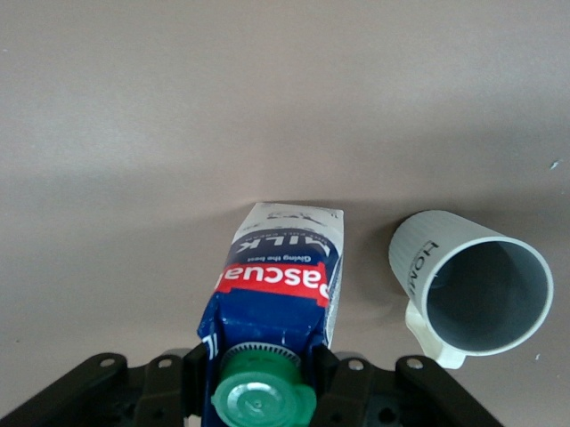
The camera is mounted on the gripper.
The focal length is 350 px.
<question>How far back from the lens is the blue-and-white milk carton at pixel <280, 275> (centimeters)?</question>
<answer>14.2 centimeters</answer>
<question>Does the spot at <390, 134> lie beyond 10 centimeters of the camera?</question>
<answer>yep</answer>
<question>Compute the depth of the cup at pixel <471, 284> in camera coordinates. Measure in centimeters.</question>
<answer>28.4 centimeters</answer>
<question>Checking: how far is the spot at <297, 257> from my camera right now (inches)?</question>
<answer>6.1 inches</answer>
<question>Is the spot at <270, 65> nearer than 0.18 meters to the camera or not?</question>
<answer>nope</answer>
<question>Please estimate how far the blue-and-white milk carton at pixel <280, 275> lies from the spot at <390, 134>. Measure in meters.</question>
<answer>0.195 meters</answer>
